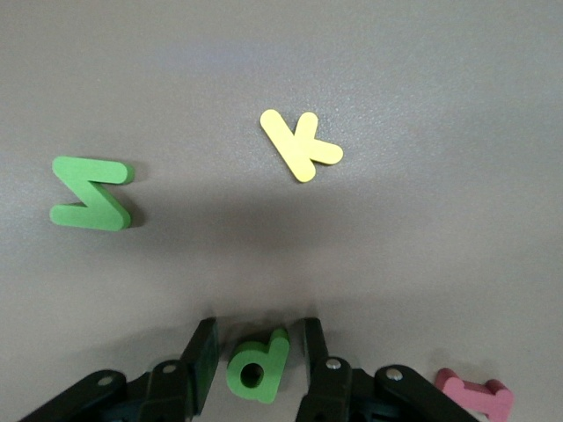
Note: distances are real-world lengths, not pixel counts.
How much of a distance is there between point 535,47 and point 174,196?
16.6cm

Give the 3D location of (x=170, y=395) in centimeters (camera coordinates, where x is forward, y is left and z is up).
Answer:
(9.7, 3.2, -5.2)

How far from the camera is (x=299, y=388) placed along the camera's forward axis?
0.513 ft

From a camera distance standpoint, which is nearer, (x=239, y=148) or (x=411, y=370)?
(x=411, y=370)

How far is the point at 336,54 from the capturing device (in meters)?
0.14

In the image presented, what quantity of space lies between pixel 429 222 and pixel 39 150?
0.17 m

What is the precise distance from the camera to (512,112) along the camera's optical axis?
0.474 feet

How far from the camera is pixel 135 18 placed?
0.14 metres

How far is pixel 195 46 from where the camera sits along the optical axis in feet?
0.46

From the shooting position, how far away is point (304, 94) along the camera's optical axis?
0.471ft

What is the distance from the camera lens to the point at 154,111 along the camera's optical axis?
144 mm

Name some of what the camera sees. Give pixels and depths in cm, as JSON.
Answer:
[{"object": "pink letter", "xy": [479, 396], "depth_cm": 15.0}, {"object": "green letter", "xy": [257, 364], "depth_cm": 15.6}]

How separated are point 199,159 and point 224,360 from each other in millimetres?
92

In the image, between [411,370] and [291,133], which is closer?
[411,370]

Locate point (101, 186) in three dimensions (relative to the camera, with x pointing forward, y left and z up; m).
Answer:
(0.146, 0.078, 0.011)

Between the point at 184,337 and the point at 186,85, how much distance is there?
0.11 meters

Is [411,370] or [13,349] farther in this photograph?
[13,349]

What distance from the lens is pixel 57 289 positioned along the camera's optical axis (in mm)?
151
